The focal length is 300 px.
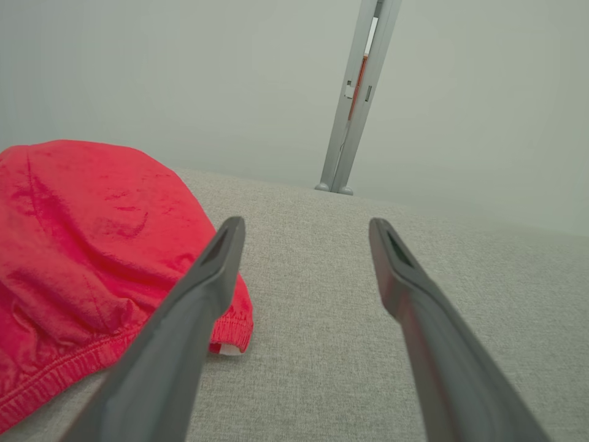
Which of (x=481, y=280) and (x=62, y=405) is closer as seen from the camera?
(x=62, y=405)

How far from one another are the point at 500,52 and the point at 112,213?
2.675ft

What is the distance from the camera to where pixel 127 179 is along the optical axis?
243 mm

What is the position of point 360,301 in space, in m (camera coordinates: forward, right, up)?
(0.272, 0.059, -0.072)

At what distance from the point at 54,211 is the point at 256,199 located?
233 mm

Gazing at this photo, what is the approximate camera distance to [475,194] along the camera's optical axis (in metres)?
0.832

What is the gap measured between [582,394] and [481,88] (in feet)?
2.192

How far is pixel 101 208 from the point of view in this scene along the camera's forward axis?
214mm

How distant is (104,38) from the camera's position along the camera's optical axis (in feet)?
1.979

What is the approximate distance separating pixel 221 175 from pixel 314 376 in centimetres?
32.0

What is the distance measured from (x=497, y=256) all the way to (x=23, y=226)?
1.537 feet

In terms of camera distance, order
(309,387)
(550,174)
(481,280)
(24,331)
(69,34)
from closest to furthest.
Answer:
(24,331)
(309,387)
(481,280)
(69,34)
(550,174)

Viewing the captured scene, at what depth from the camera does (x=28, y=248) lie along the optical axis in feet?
0.526

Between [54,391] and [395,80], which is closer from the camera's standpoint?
[54,391]

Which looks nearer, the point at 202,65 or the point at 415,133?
the point at 202,65

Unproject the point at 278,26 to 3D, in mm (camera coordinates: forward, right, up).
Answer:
(605, -32, 403)

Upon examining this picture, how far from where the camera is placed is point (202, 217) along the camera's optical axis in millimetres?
271

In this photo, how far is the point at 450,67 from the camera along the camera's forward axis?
65.5cm

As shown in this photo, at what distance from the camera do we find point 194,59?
632mm

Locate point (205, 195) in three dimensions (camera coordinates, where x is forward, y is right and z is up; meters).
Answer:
(0.386, -0.114, 0.033)

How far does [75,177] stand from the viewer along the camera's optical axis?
0.214 meters

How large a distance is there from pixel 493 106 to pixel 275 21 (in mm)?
547

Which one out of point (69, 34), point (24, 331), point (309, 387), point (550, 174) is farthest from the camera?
point (550, 174)
